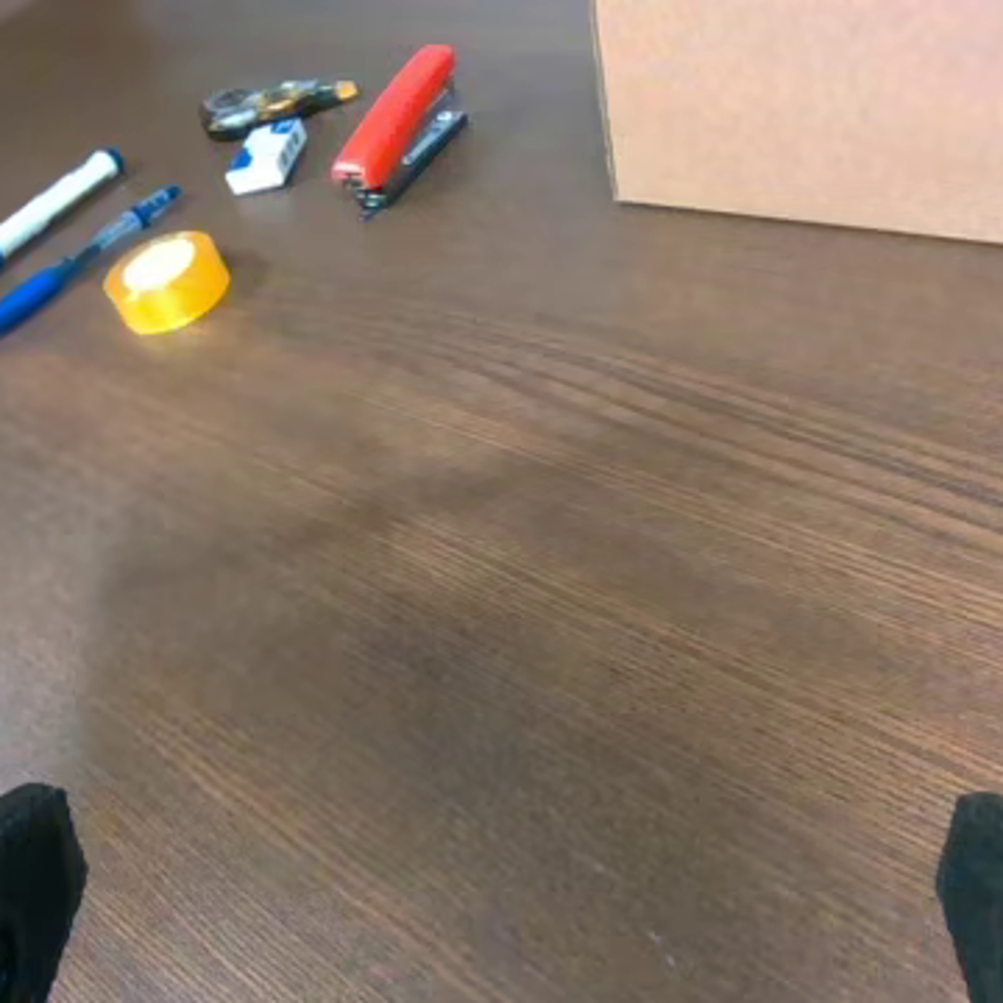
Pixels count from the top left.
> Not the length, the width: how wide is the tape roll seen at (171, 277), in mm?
53 millimetres
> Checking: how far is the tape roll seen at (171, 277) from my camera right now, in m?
0.417 metres
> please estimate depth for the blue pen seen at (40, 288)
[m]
0.465 metres
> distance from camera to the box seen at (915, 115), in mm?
322 millimetres
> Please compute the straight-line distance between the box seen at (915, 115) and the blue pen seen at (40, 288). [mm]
415 millimetres
